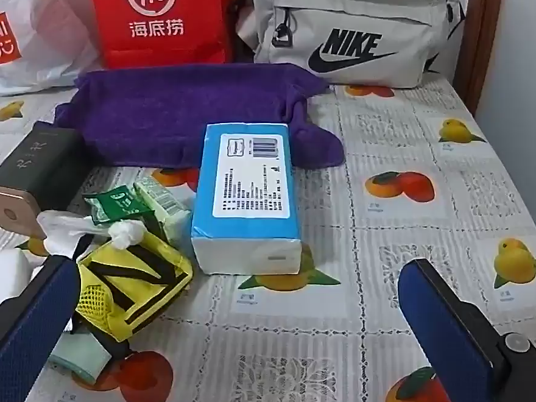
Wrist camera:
Query: Which is larger in real life: the small carton at (243, 222) or the grey Nike bag at (352, 27)?
Result: the grey Nike bag
Query: in the image, relative to the grey Nike bag at (352, 27), is the small carton at (243, 222) left or right?
Result: left
Query: The small carton at (243, 222) is the goal: which vertical direction on screen gets the grey Nike bag at (352, 27) there?
Result: down
Query: The grey Nike bag at (352, 27) is fixed in place. Closer to the camera or farther from it: which way does the small carton at (243, 222) have to go to reach it?
Result: farther
